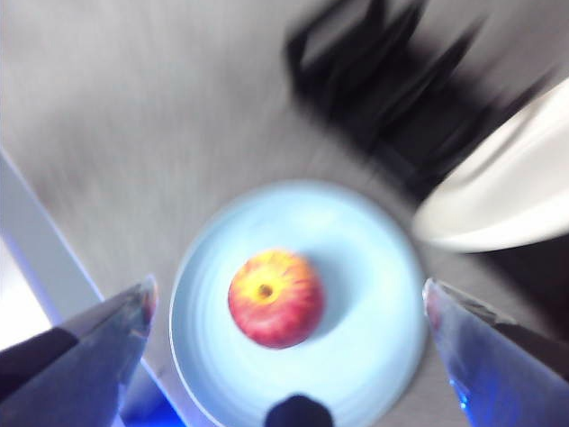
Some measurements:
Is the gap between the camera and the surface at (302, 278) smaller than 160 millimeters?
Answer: no
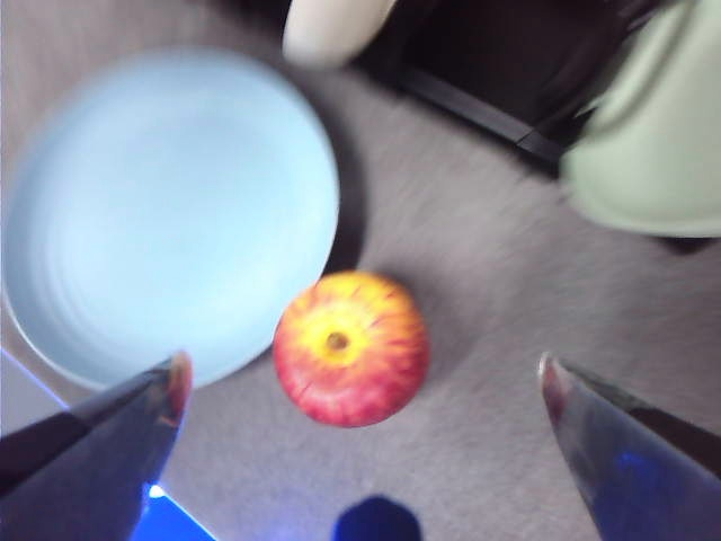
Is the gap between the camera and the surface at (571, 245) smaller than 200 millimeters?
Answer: no
